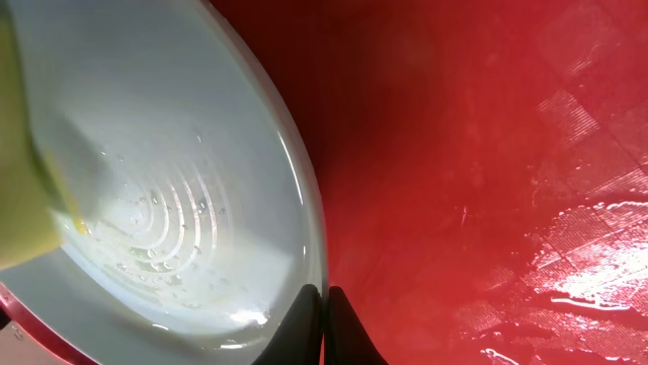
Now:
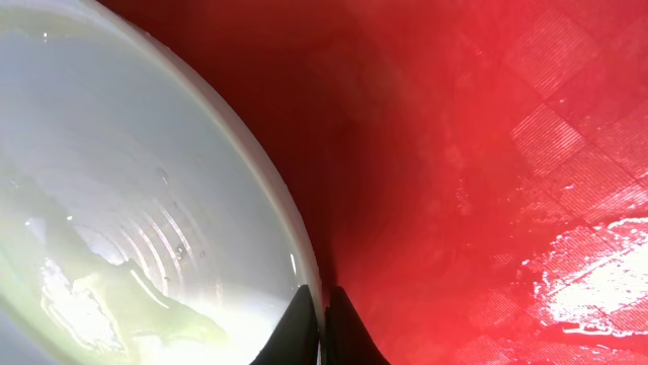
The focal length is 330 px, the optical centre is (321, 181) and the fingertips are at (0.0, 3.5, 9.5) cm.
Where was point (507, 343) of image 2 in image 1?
[501, 306]
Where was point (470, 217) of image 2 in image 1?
[480, 190]
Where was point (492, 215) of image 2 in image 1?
[501, 189]
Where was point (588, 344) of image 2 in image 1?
[574, 312]
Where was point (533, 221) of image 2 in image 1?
[538, 197]
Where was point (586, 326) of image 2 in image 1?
[575, 297]
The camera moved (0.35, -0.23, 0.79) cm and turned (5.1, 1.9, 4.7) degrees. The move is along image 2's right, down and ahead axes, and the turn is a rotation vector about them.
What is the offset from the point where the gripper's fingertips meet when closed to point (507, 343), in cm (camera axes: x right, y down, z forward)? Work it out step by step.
Same point in image 1: (501, 306)
Lens distortion: small
Without the rotation = (501, 306) rotated by (-5.1, -1.9, -4.7) degrees = (504, 323)
Parallax in y = 323 − 343 = -20 px
Pixels from centre = 323 − 181 = 142 px
Depth = (focal length × move down − pixels from centre × move ahead) ÷ parallax = (330 × (-0.23) − 142 × 0.79) ÷ (-20) = (-75.9 − 112.18) ÷ (-20) = -188.08 ÷ (-20) = 9.4 cm
Right of the camera = (x − centre x) × depth ÷ focal length = (507 − 321) × 9.4 ÷ 330 = 5.3 cm
Down from the camera = (y − centre y) × depth ÷ focal length = (343 − 181) × 9.4 ÷ 330 = 4.6 cm
From the fingertips = (right, down, depth) − fingertips = (5.3, 4.6, 9.4) − (0.0, 3.5, 9.5) = (5.3, 1.1, -0.1) cm
Would the fingertips close on that exact spot? no
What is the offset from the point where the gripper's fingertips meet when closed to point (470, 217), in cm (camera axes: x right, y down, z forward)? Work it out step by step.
Same point in image 1: (480, 190)
Lens distortion: small, but the point shifts too little to triangulate reliably
Estimated depth ≈ 7.9 cm
Right of the camera = (x − centre x) × depth ÷ focal length = (470 − 321) × 7.9 ÷ 330 = 3.6 cm
Down from the camera = (y − centre y) × depth ÷ focal length = (217 − 181) × 7.9 ÷ 330 = 0.9 cm
From the fingertips = (right, down, depth) − fingertips = (3.6, 0.9, 7.9) − (0.0, 3.5, 9.5) = (3.6, -2.6, -1.6) cm
Would the fingertips close on that exact spot? no
